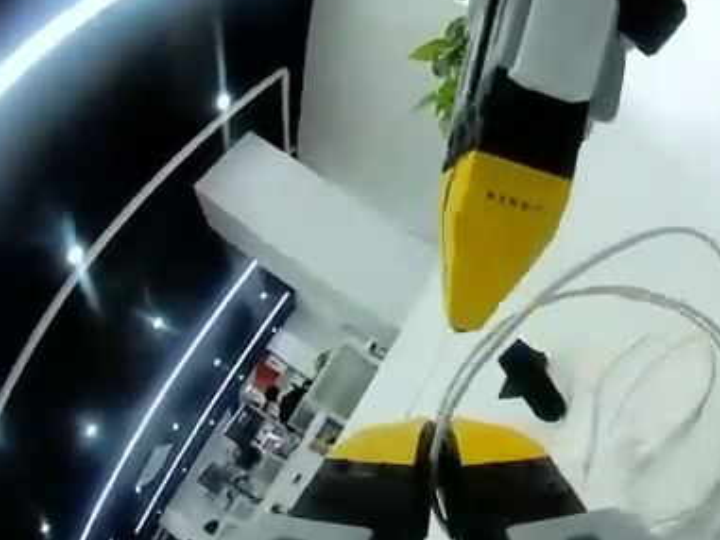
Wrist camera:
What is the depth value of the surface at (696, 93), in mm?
191mm
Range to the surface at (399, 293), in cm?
256.0cm
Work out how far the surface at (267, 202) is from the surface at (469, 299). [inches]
104.7in
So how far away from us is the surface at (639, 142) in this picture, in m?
0.259m
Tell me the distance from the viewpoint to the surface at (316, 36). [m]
2.491m
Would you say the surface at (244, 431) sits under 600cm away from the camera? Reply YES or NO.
YES
